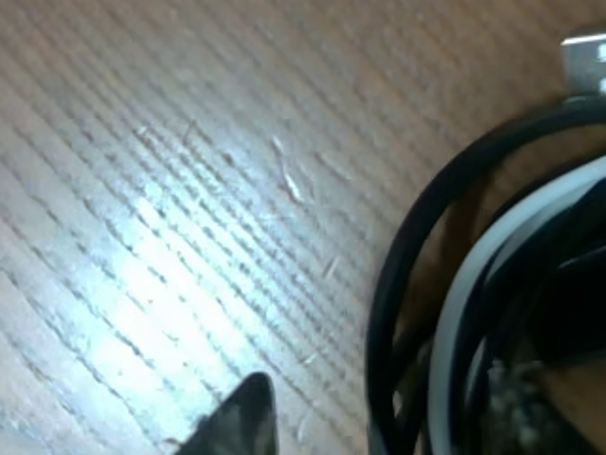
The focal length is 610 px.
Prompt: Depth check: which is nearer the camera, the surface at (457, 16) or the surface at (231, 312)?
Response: the surface at (457, 16)

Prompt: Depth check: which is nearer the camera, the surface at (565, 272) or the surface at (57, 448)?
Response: the surface at (565, 272)

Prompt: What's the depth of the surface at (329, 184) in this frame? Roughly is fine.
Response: 0.12 metres

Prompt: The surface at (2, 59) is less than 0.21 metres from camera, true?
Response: yes

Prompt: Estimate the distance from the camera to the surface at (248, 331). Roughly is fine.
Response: 0.13 metres

